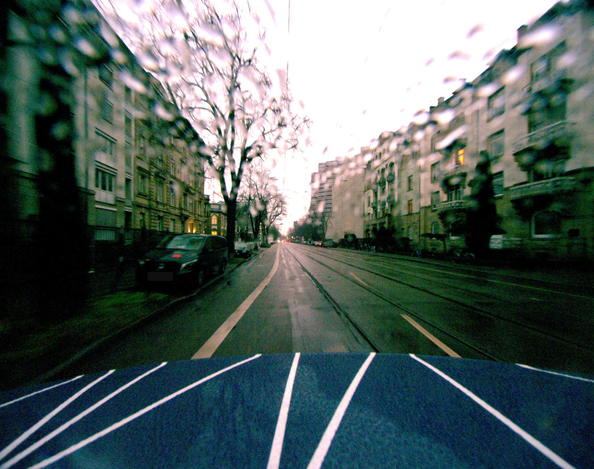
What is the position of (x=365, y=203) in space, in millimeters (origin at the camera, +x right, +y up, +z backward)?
(15005, 6790, -48895)

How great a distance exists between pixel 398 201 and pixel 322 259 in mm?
21959

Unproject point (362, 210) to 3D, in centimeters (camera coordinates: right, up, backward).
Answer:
(1632, 589, -5492)

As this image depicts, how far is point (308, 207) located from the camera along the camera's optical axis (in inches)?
3030

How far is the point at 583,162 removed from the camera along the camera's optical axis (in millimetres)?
13363

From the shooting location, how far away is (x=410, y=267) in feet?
43.3

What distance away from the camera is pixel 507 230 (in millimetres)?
17992

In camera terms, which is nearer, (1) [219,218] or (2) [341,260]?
(2) [341,260]

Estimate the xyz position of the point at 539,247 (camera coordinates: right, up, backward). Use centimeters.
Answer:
(1689, -96, -1535)

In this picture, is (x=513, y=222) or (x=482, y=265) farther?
(x=513, y=222)

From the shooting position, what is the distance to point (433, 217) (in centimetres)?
2698

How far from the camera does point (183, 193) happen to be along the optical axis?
30.7 meters

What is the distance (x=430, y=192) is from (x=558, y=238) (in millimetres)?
14307

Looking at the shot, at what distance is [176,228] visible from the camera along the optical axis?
29.1m

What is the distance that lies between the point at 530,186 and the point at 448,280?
40.7 ft

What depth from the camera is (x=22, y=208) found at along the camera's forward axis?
467 inches

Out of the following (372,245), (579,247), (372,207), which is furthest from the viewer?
(372,207)

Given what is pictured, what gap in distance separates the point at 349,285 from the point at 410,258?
13.8m

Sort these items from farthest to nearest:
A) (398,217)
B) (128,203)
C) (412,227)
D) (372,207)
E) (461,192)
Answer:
(372,207) > (398,217) > (412,227) > (461,192) > (128,203)

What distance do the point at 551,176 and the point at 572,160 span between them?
4.65 feet

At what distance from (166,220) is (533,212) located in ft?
111

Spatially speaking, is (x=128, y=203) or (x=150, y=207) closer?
(x=128, y=203)

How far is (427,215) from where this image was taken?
27.9 metres
